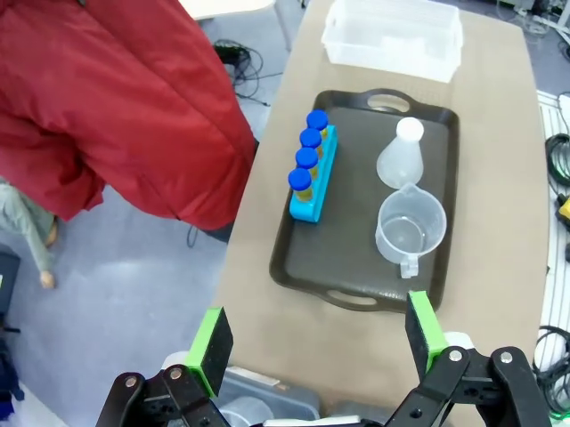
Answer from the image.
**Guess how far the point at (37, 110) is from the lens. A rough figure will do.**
13 in

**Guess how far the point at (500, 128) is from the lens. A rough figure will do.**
21 in

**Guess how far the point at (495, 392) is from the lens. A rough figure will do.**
3 in

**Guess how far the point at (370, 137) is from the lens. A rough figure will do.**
23 in

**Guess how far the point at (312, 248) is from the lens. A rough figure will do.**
22 in

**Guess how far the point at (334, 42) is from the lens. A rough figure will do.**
23 in

